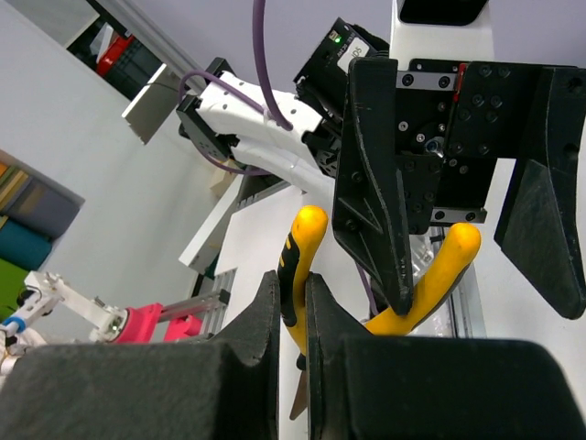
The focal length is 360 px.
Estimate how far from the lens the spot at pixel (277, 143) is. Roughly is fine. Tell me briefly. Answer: Close to 40 centimetres.
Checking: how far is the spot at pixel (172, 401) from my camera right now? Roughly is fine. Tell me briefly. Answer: Looks like 3 centimetres.
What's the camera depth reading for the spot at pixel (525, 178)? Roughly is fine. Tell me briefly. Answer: Estimated at 19 centimetres.
